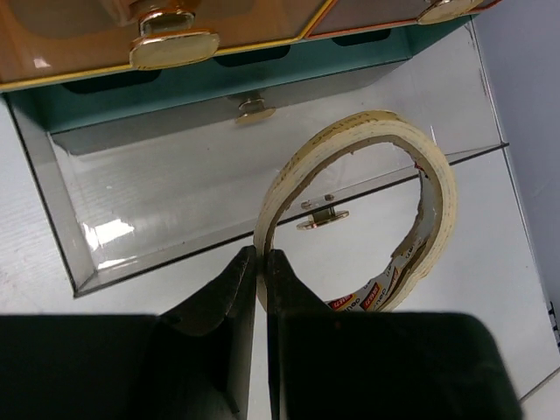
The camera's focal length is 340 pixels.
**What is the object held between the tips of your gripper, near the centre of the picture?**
It is a roll of beige tape.

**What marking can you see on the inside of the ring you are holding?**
Printed lettering on red

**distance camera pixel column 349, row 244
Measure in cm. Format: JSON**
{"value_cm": 40.4}

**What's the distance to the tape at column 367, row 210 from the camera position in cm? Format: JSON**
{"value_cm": 41.3}

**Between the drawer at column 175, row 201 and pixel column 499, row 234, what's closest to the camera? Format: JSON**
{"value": "drawer at column 175, row 201"}

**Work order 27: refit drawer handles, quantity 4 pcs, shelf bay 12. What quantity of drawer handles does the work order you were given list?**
The work order lists 4 pcs of drawer handles.

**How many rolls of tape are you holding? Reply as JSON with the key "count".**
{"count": 1}

